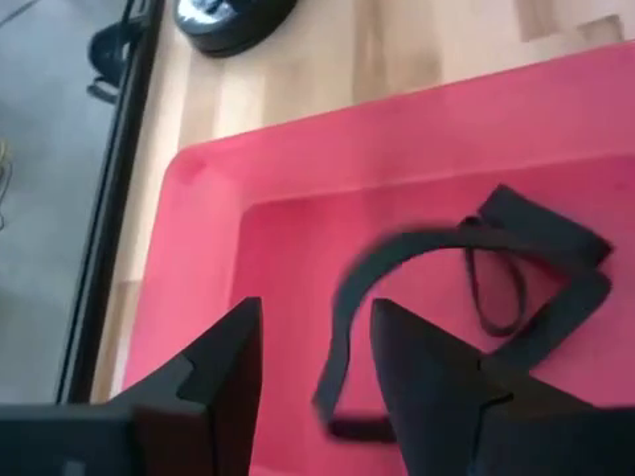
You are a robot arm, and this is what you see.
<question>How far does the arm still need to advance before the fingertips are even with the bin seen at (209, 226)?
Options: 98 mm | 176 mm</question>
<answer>176 mm</answer>
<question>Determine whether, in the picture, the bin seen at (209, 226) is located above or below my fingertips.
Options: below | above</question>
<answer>above</answer>
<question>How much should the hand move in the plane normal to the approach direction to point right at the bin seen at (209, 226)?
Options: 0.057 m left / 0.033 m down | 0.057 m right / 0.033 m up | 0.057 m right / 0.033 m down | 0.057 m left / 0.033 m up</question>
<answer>0.057 m left / 0.033 m down</answer>
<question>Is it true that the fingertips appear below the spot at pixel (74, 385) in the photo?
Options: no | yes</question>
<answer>no</answer>
